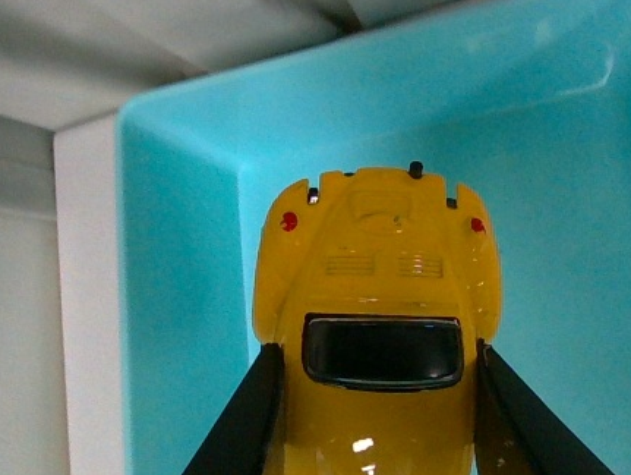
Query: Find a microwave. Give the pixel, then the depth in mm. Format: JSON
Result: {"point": null, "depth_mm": null}
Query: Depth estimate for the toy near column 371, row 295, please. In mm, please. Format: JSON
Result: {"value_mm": 91}
